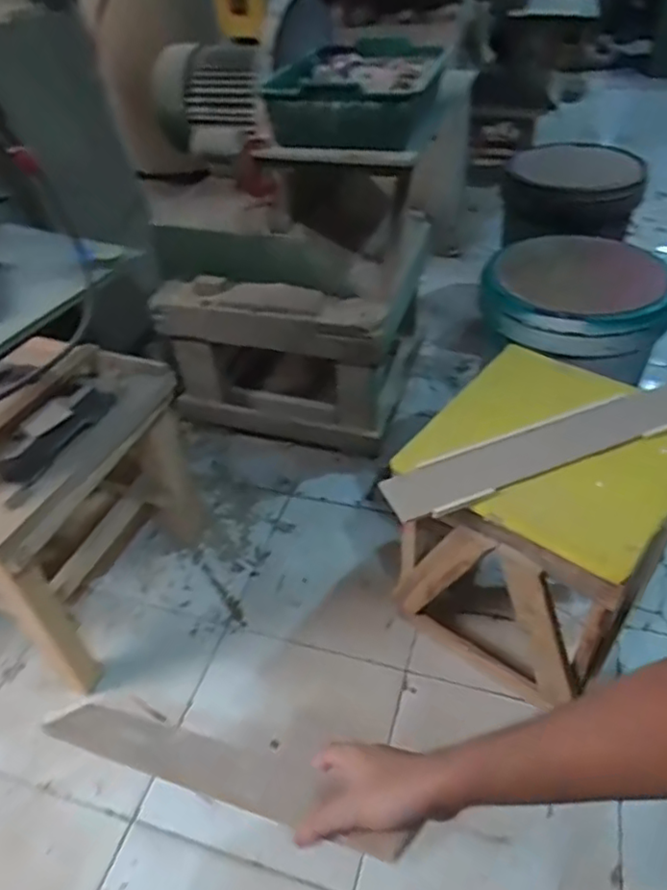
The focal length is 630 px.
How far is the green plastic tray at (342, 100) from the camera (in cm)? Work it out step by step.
Edge pixels: (260, 91), (437, 91)
Physical span: about 26.8 cm
Span in pixels = 437 - 260 = 177 px
Distance from the camera = focal length * physical span / span in pixels = 630 * 26.8 / 177 = 95.4 cm
